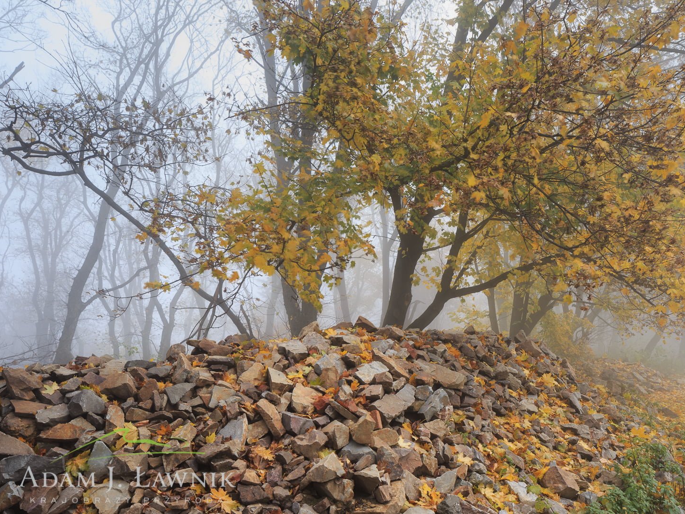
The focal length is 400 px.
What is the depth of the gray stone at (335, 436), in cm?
345.5
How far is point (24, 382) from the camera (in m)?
3.414
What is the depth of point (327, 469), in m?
3.033
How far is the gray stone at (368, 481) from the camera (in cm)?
309.2
